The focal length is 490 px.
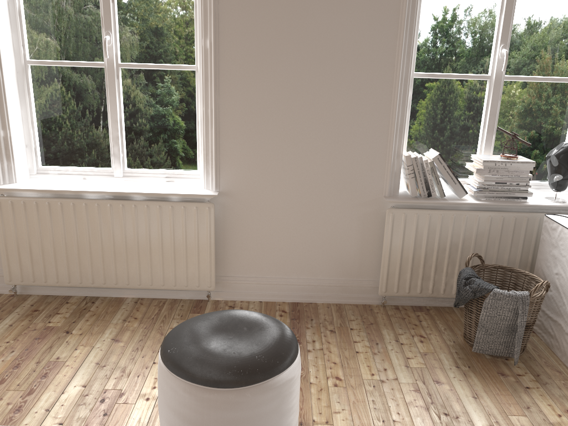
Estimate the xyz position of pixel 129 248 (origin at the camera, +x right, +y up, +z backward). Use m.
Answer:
(-0.87, -0.20, -2.79)

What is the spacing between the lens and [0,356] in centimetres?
232

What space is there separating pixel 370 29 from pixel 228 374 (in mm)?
1846

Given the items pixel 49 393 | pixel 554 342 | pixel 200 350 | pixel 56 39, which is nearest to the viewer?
pixel 200 350

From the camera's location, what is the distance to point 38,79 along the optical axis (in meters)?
2.80

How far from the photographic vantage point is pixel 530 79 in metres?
2.77

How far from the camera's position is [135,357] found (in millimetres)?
2347

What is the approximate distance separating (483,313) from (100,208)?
6.77 feet

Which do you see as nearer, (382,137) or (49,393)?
(49,393)

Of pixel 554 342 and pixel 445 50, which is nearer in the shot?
pixel 554 342

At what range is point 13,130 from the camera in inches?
108

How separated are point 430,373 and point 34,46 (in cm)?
271

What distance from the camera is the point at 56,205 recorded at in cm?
271

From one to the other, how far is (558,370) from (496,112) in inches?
55.4

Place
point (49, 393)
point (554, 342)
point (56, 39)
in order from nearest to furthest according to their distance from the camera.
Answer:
point (49, 393), point (554, 342), point (56, 39)

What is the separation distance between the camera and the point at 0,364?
226cm

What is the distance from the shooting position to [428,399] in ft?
6.95

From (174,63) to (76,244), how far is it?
1159 mm

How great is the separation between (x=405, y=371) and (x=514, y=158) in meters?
1.33

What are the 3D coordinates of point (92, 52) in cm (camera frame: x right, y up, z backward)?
(-107, 90, -275)

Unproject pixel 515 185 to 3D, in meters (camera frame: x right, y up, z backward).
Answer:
(1.28, 0.15, -2.73)

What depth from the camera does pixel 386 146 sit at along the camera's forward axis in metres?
2.69
